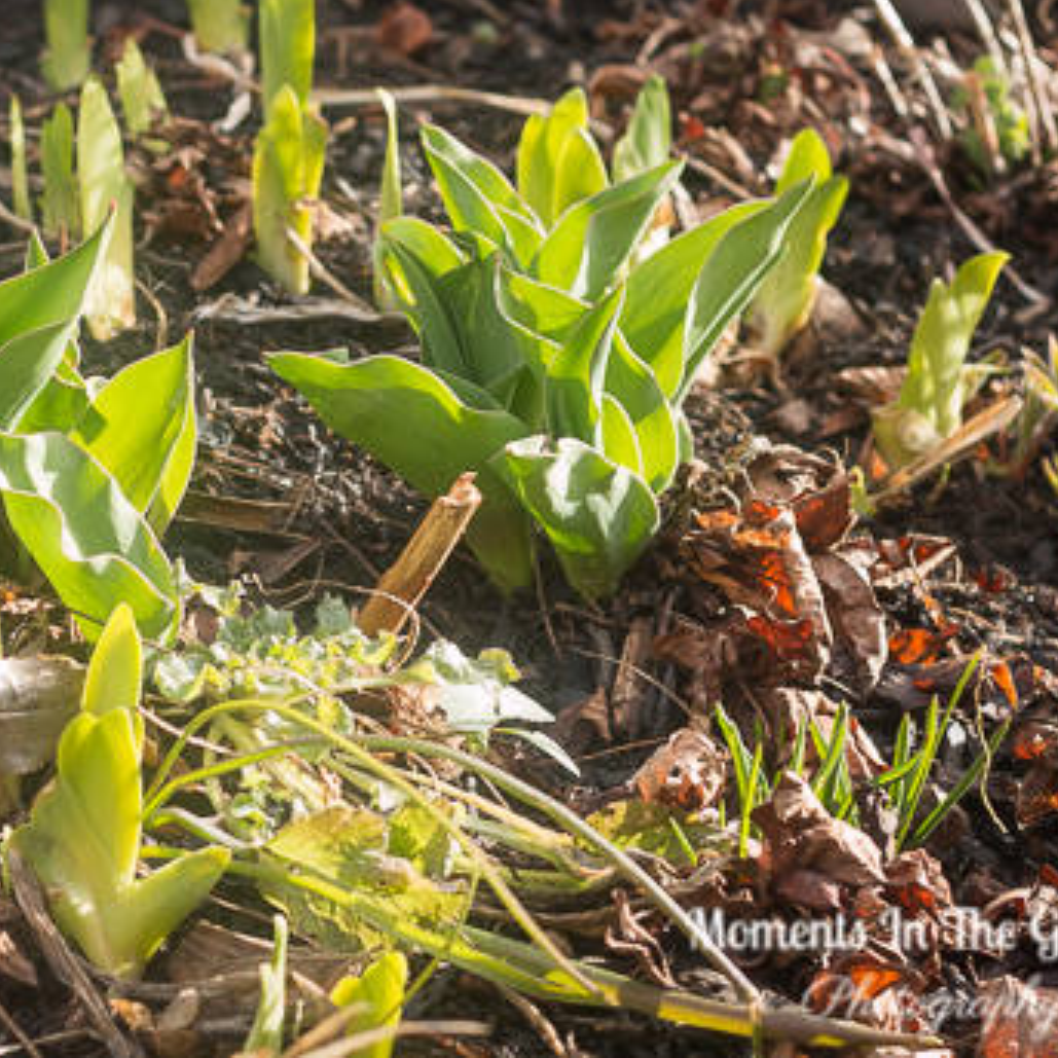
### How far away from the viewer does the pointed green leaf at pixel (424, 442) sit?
About 80 cm

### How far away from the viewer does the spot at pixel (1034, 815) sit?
About 79 cm

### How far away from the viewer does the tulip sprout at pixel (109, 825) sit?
About 68 cm

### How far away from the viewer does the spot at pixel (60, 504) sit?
About 73 cm

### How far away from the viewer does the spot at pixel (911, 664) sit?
About 83 cm

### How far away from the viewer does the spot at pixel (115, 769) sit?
About 67 cm

